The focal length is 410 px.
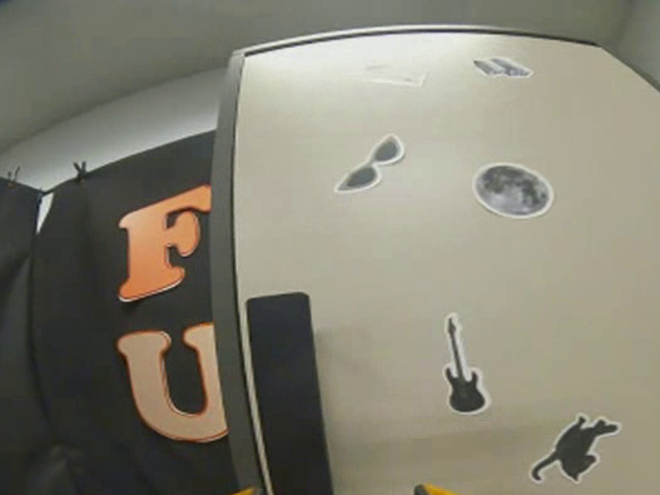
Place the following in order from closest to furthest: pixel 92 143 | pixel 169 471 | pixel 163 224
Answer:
pixel 169 471 < pixel 163 224 < pixel 92 143

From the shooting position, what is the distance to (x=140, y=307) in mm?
851

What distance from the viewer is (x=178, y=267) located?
2.909ft

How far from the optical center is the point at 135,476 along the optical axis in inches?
27.34

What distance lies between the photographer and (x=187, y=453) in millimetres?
730

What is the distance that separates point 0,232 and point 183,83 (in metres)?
1.04

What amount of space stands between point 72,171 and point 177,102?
0.50m

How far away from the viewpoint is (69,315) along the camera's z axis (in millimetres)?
835

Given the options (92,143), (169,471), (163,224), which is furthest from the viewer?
(92,143)

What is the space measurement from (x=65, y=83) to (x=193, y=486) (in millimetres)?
1814

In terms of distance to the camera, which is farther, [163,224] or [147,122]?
[147,122]

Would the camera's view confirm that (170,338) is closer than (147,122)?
Yes

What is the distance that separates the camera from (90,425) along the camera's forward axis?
2.366 ft

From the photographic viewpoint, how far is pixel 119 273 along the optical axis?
0.88 m

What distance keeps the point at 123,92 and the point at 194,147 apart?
3.035 ft

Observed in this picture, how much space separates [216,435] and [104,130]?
132.0 centimetres

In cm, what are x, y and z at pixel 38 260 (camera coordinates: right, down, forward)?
(-81.1, -1.7, 90.3)

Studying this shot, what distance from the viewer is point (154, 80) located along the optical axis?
1606 mm

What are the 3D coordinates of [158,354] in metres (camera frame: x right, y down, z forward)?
(-0.390, 0.254, 0.807)

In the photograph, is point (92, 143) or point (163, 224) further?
point (92, 143)

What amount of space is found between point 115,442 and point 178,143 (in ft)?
3.04

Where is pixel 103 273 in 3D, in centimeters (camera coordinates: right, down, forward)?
(-56.6, 4.5, 88.6)

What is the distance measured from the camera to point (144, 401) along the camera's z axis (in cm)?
75.9
